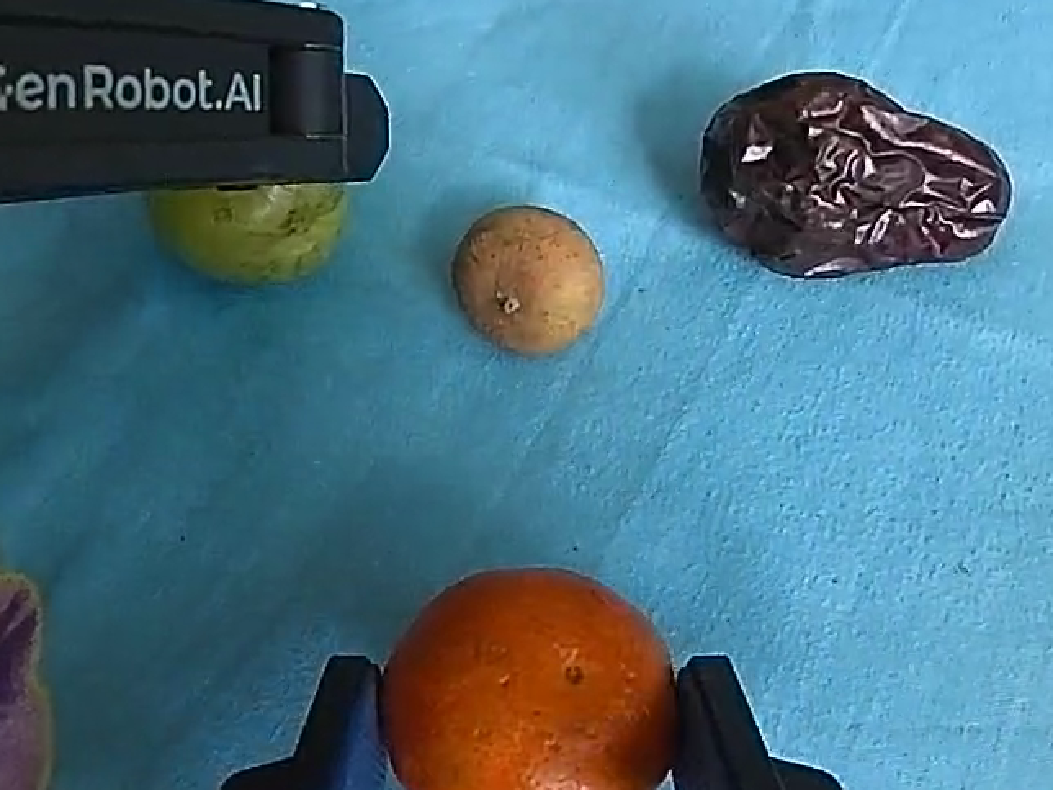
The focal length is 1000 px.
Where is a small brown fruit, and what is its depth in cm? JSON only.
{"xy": [527, 282], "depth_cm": 16.5}
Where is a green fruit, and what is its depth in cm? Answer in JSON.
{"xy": [282, 229], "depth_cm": 17.4}
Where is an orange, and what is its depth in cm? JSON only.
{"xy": [527, 694], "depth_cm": 10.9}
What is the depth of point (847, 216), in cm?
15.9
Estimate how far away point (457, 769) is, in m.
0.109
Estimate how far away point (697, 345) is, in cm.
17.1
